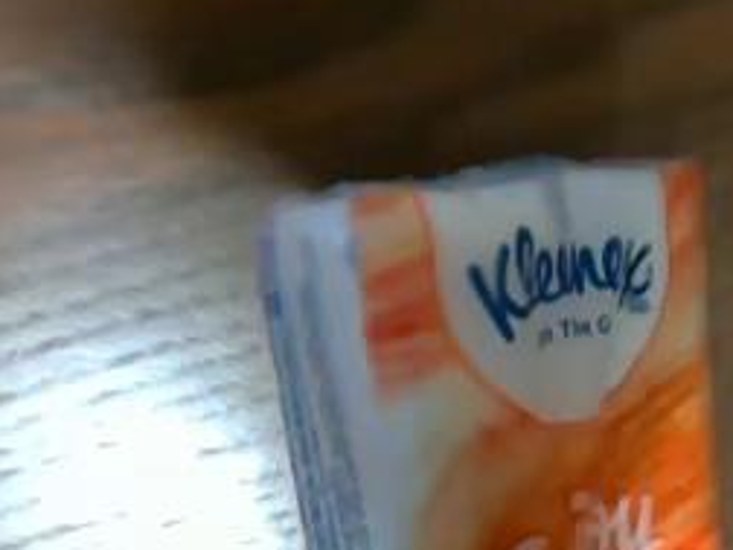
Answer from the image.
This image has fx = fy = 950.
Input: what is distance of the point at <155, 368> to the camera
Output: approx. 140 mm
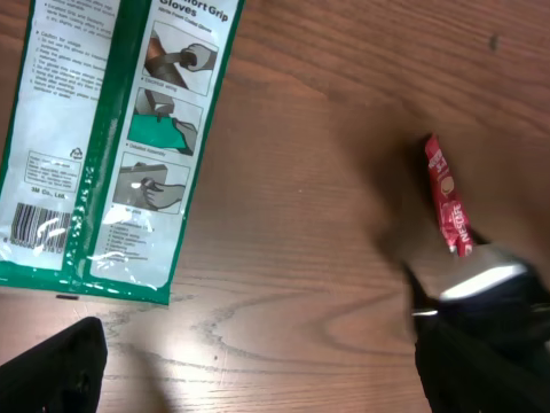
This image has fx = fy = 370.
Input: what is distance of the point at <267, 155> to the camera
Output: approx. 323 mm
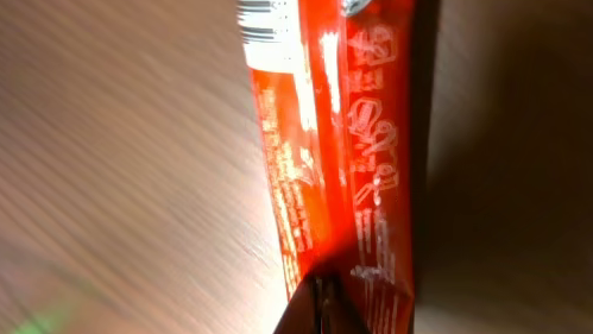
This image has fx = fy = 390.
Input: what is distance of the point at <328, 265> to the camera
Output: approx. 83 mm
